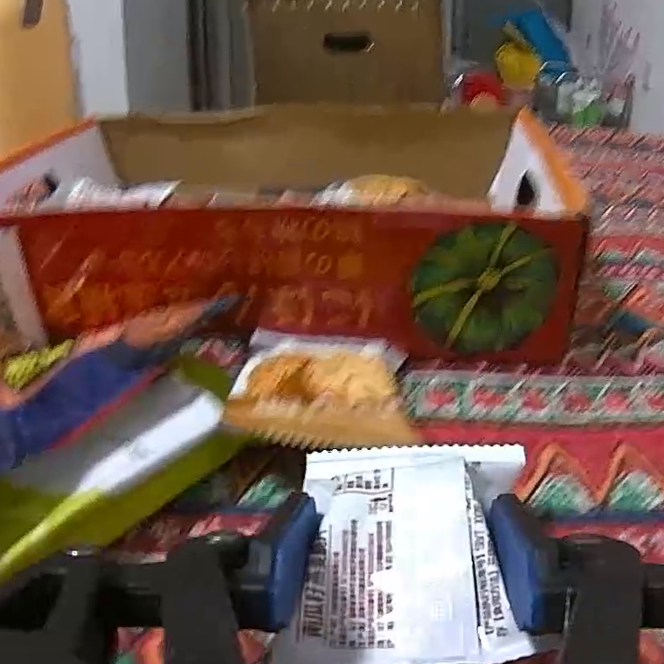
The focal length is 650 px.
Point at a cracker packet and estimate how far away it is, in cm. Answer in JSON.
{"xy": [316, 393], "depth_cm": 21.4}
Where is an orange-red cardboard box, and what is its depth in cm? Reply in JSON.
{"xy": [477, 274], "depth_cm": 25.0}
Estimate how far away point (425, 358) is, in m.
0.275
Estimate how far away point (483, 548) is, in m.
0.122
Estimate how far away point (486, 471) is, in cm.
14.2
